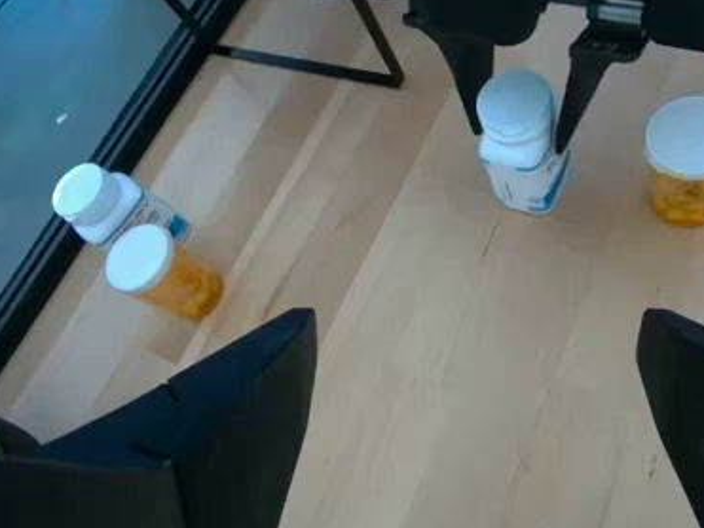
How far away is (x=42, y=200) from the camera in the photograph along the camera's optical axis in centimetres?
197.2

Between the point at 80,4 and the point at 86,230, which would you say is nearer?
the point at 86,230

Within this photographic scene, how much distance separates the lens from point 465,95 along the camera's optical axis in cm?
33.1

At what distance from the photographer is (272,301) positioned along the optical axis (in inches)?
16.71

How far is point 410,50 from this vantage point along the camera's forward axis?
0.466 m

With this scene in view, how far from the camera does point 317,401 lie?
0.381 meters

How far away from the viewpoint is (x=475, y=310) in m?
0.362

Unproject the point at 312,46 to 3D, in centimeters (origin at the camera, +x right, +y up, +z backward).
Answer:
(-3.2, 18.2, -51.2)

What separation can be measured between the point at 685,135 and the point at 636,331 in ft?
0.350

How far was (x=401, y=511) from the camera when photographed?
33.5cm

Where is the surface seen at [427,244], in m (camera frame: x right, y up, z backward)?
(0.050, 0.013, -0.393)

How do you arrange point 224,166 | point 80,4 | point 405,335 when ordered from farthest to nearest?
point 80,4
point 224,166
point 405,335

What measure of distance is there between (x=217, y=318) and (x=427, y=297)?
5.98 inches

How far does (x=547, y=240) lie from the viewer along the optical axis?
1.184ft

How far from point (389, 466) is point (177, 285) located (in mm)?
176

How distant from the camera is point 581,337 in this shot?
1.085 ft

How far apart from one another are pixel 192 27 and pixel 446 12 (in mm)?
361

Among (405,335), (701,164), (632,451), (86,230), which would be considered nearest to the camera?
(701,164)

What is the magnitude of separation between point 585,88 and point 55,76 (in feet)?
7.688

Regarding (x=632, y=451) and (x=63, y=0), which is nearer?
(x=632, y=451)

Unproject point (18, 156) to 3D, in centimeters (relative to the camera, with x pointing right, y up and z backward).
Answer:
(-108.8, 35.5, -212.1)

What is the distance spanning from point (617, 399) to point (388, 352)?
13.4cm

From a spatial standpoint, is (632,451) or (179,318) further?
(179,318)
